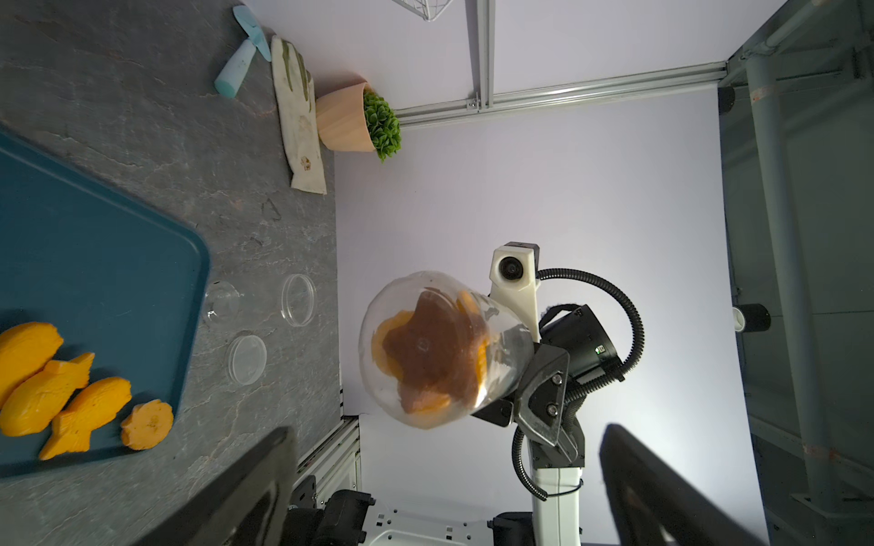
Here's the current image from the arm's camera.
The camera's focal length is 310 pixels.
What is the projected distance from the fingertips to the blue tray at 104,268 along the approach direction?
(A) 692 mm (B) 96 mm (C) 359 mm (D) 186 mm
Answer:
(D) 186 mm
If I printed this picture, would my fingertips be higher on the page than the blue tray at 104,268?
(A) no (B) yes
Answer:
(A) no
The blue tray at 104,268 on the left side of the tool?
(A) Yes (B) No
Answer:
(A) Yes
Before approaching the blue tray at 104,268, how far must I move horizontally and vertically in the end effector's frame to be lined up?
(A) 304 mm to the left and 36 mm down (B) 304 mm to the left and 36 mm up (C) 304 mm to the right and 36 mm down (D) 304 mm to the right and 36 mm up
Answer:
(A) 304 mm to the left and 36 mm down
